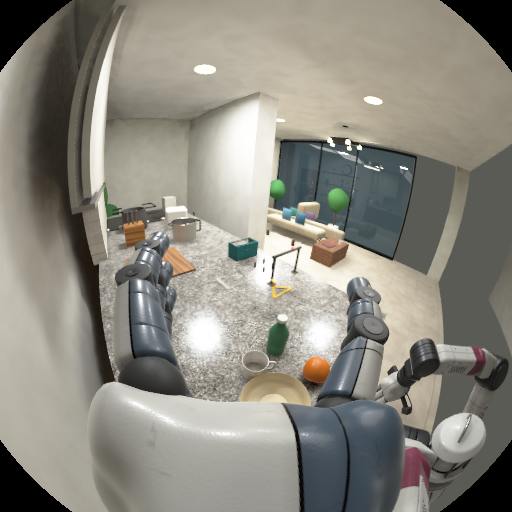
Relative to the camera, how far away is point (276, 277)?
1.435 metres

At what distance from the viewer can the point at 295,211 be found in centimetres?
510.0

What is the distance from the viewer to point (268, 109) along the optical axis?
236.7cm

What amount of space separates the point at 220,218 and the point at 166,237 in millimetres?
3669

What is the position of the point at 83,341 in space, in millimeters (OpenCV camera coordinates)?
(-1249, 619, 869)

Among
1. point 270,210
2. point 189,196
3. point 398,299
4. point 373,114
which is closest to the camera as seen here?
point 373,114

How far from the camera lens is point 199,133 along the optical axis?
3.562m

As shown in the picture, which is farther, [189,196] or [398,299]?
[189,196]

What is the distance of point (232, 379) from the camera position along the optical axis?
668mm

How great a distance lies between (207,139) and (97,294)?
351.9cm

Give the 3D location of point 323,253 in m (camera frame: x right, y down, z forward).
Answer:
(1.359, -0.050, 3.662)

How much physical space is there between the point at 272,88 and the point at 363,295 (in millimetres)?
3070

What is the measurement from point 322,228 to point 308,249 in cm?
70.8

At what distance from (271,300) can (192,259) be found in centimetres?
80.1

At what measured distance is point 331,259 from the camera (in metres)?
3.556

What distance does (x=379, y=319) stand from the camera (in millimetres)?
84

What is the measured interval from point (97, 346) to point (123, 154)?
3.928 m

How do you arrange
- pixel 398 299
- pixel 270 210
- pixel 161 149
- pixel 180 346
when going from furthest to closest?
pixel 270 210 > pixel 161 149 > pixel 398 299 > pixel 180 346

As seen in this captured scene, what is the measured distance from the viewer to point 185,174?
4354mm

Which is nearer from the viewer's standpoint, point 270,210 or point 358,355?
point 358,355

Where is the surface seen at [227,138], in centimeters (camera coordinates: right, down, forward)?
(-50.9, -210.0, 292.5)

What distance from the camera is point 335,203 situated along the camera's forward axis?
4.713 metres

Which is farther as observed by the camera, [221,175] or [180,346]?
[221,175]
